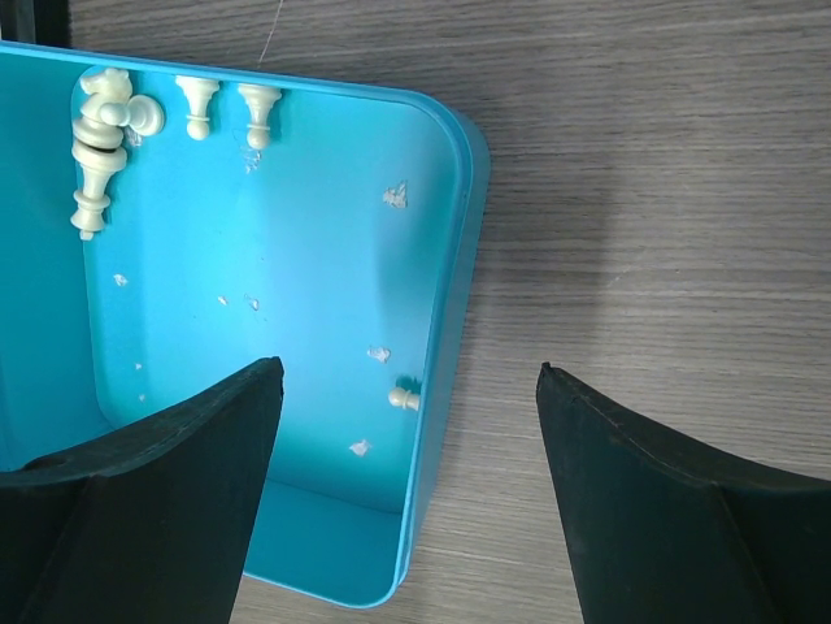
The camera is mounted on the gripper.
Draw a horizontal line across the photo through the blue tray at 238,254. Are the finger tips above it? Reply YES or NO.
NO
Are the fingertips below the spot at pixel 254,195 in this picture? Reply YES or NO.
YES
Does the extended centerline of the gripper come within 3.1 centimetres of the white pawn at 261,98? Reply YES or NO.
NO
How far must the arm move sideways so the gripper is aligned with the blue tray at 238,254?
8 centimetres to the left
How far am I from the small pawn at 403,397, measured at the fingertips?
Roughly 7 centimetres
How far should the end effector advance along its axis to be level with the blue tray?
Roughly 8 centimetres
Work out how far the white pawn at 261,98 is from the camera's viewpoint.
Roughly 19 centimetres
